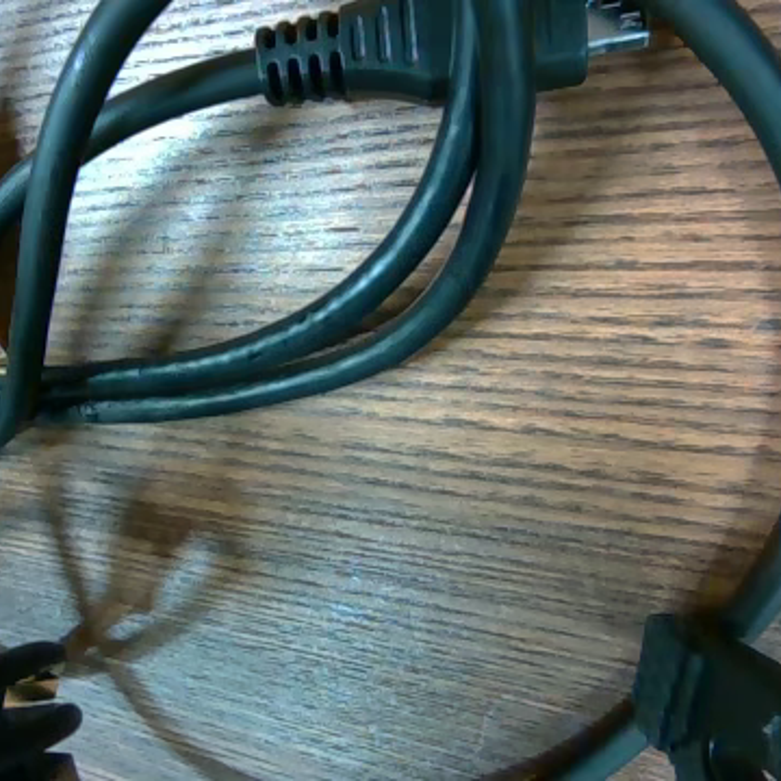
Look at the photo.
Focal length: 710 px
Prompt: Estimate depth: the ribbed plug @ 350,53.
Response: about 0.082 m

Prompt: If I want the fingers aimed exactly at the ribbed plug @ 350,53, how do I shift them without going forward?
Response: 0.004 m right, 0.073 m up

